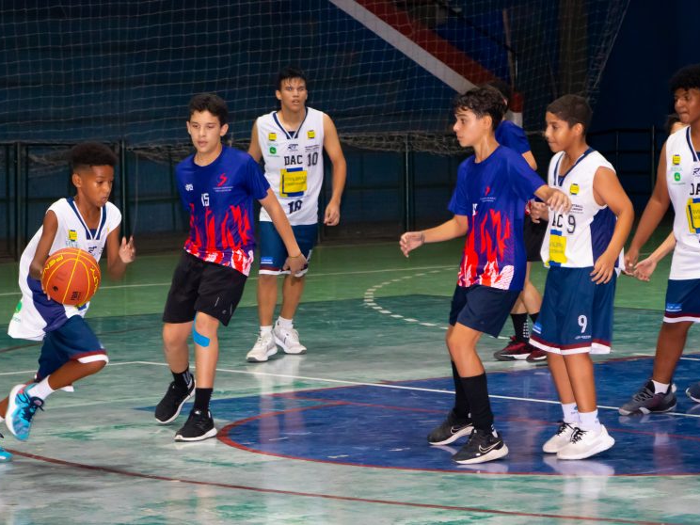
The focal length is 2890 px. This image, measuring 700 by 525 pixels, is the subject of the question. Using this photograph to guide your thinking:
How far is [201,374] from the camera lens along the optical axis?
1575 cm

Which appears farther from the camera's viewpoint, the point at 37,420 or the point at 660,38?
the point at 660,38

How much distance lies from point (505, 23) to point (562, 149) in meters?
34.2

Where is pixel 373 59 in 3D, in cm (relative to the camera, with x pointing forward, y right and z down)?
(5066, 40, -355)

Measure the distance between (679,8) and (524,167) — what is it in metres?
40.6

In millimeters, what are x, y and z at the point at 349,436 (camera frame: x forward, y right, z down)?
(15539, -3, 932)

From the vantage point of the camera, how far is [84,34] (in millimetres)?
46153

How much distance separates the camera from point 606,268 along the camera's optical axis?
1411cm

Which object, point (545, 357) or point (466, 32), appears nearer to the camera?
point (545, 357)

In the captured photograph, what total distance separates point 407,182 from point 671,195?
29278mm

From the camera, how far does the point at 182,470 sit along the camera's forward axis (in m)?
13.9

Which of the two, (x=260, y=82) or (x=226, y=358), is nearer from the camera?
(x=226, y=358)

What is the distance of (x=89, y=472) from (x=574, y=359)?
98.8 inches

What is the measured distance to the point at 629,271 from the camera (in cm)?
1605

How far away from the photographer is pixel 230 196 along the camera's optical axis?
53.4 ft

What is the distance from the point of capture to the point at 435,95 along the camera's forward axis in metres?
51.5

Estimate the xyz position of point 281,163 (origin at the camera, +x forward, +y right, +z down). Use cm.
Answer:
(2245, -53, -77)

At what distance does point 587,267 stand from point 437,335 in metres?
9.67

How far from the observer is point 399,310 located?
27907 millimetres

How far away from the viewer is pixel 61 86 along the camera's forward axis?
4565 cm

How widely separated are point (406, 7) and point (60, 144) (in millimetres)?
12120

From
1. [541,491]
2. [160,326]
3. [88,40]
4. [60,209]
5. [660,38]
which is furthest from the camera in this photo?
[660,38]

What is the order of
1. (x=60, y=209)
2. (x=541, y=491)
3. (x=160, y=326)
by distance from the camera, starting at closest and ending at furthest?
1. (x=541, y=491)
2. (x=60, y=209)
3. (x=160, y=326)
